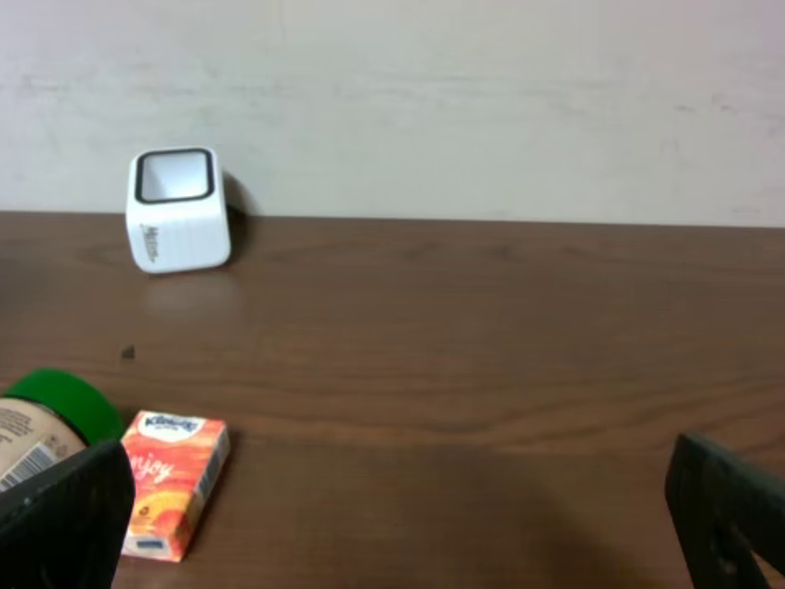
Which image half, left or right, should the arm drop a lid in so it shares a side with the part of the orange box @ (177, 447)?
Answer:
left
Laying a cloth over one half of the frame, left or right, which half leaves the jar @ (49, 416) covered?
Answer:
left
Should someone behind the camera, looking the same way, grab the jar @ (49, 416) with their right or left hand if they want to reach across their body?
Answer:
right
